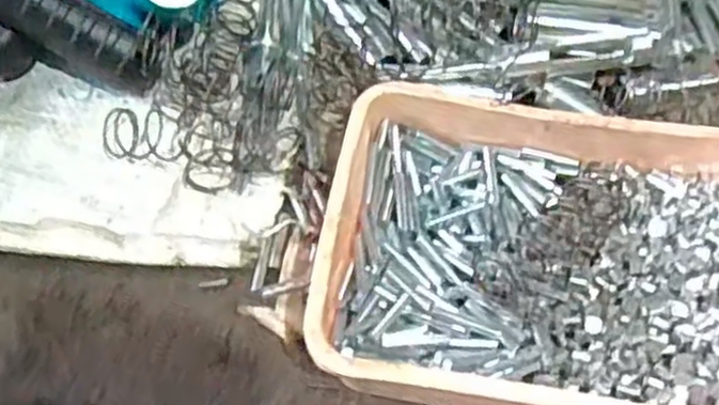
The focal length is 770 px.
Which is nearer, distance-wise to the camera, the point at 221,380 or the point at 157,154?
the point at 221,380

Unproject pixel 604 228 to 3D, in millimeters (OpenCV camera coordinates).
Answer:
(110, 12, 344)

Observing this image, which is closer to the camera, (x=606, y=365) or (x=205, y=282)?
(x=606, y=365)

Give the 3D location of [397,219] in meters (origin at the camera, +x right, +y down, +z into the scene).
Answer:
(0.017, 0.007, 0.333)

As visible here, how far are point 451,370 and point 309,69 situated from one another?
0.573ft

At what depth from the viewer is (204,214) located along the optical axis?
35.9cm

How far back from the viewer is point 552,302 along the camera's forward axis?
322mm

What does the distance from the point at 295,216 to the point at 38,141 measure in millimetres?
135

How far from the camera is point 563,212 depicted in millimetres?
344

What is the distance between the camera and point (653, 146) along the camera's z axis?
35.7cm

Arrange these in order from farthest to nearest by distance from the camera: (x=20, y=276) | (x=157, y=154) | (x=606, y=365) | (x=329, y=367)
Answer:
1. (x=157, y=154)
2. (x=20, y=276)
3. (x=606, y=365)
4. (x=329, y=367)

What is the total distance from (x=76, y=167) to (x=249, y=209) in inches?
3.55

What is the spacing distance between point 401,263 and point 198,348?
92 millimetres

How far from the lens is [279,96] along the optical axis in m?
0.388

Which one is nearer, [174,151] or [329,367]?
[329,367]

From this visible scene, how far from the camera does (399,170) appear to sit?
34.5 cm

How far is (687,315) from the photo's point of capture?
1.044 ft

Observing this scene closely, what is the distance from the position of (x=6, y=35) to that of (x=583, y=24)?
0.282m

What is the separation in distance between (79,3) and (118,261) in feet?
0.411

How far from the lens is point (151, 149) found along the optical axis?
378mm

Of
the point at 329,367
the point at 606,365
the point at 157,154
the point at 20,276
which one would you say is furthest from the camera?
the point at 157,154

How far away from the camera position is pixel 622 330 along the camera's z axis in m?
0.315

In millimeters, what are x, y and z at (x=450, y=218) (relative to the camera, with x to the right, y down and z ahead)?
(40, 7, 338)
